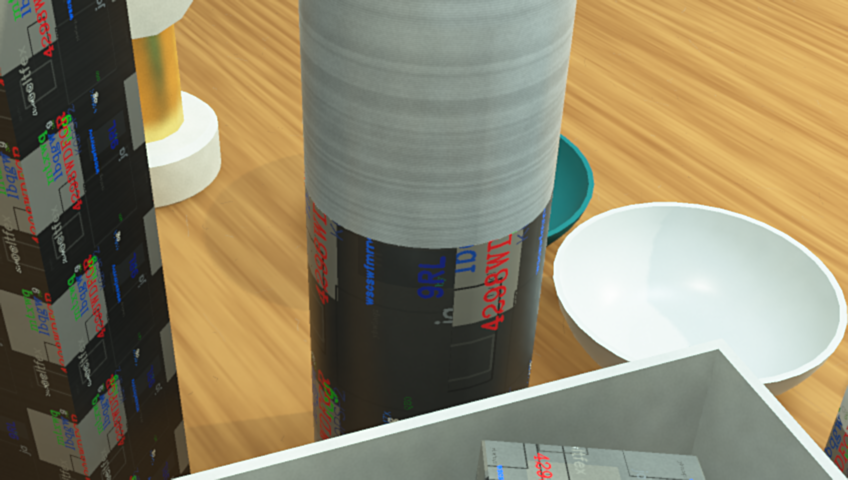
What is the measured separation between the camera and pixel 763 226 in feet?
1.852

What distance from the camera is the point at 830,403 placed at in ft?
1.725

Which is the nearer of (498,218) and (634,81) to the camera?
(498,218)

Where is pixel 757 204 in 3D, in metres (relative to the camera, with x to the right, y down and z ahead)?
(0.199, -0.021, 0.660)

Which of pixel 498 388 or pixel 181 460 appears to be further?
pixel 181 460

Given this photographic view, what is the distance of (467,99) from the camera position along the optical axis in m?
0.324

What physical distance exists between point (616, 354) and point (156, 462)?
0.199m

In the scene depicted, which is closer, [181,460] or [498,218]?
[498,218]

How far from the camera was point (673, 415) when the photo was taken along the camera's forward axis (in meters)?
0.387

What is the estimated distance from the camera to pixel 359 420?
41.2cm

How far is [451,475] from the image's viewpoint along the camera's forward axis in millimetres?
361

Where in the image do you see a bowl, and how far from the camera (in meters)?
(698, 290), 0.578 meters

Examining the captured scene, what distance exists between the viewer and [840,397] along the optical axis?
0.529 meters

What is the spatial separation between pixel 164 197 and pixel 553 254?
22.2 cm

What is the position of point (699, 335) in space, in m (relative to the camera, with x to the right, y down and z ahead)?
(0.139, 0.048, 0.556)

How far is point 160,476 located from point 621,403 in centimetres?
19.2

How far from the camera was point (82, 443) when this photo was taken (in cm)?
38.2

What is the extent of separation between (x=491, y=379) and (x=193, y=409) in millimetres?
171
